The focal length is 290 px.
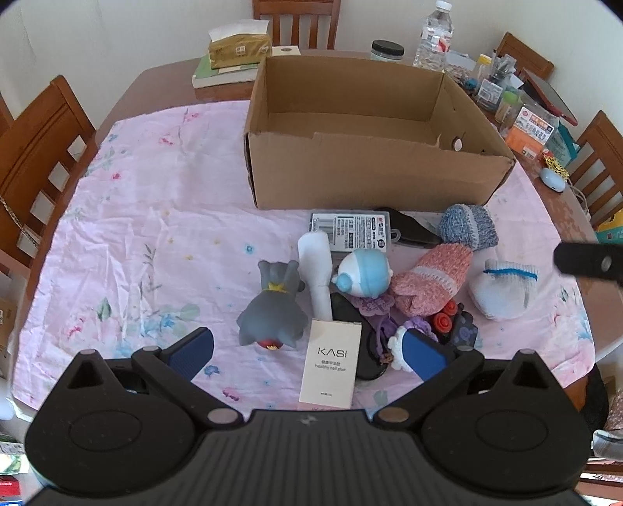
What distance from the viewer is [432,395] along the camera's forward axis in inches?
2.59

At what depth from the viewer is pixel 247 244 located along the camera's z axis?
30.2 centimetres

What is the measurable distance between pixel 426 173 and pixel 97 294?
1.236 feet

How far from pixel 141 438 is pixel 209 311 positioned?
0.225 metres

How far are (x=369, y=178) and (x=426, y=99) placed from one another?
258 millimetres

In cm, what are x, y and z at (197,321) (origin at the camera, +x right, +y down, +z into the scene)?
(-10.4, 5.6, 25.6)

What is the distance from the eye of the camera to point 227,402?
0.221 meters

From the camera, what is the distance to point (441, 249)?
0.857ft

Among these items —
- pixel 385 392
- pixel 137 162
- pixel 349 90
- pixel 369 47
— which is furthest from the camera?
pixel 369 47

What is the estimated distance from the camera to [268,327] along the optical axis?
220mm

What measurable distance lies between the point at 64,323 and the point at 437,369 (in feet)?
1.171

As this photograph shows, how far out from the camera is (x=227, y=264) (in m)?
0.289

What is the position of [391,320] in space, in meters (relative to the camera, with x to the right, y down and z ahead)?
(0.076, 0.053, 0.252)

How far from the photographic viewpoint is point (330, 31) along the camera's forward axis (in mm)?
975

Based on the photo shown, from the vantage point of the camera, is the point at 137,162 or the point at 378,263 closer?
the point at 378,263

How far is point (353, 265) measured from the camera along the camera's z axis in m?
0.249

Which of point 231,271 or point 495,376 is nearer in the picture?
point 495,376

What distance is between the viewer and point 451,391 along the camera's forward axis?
0.067 metres

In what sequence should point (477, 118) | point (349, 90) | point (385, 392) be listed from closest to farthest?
point (385, 392), point (477, 118), point (349, 90)

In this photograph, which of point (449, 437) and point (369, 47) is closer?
point (449, 437)

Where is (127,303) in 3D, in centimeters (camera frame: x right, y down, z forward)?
(-18.7, 4.3, 25.7)

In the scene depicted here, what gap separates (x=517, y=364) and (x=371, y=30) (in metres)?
1.494

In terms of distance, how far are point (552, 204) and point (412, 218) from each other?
1.080ft
